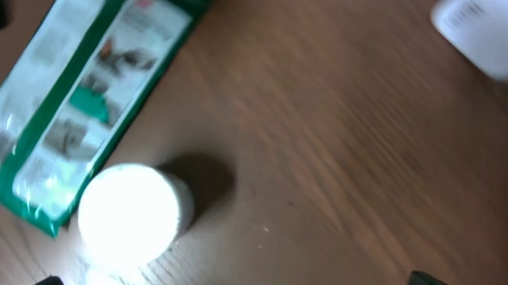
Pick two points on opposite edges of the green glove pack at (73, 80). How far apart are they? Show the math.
Physical size: about 13.4 cm
Opposite edges: (26, 49), (133, 119)
Size in pixels = sqrt((133 - 26)^2 + (119 - 49)^2) = 128 px
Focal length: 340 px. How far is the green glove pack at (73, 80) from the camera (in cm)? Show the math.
Distance = focal length * physical size / size in pixels = 340 * 13.4 / 128 = 35.6 cm
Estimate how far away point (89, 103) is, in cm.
32.4
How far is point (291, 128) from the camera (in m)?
0.329
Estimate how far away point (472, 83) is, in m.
0.316
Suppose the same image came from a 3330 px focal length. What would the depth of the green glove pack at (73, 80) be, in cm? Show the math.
Distance = focal length * physical size / size in pixels = 3330 * 13.4 / 128 = 348.6 cm
